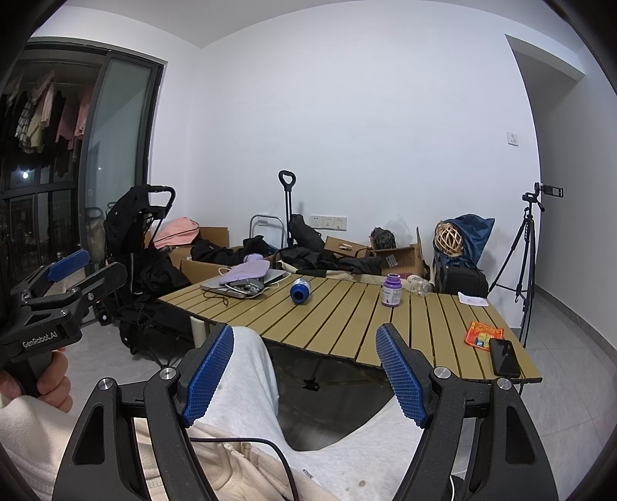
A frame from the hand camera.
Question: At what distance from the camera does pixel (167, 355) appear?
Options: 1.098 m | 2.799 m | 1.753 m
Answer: 1.098 m

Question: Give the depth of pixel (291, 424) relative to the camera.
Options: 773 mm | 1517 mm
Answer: 773 mm

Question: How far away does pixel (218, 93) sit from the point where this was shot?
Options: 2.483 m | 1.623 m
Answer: 1.623 m

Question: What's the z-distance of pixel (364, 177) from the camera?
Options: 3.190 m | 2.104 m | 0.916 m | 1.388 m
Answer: 1.388 m

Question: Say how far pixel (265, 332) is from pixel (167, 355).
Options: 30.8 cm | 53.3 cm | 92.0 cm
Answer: 92.0 cm

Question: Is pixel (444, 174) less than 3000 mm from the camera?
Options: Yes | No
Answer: Yes

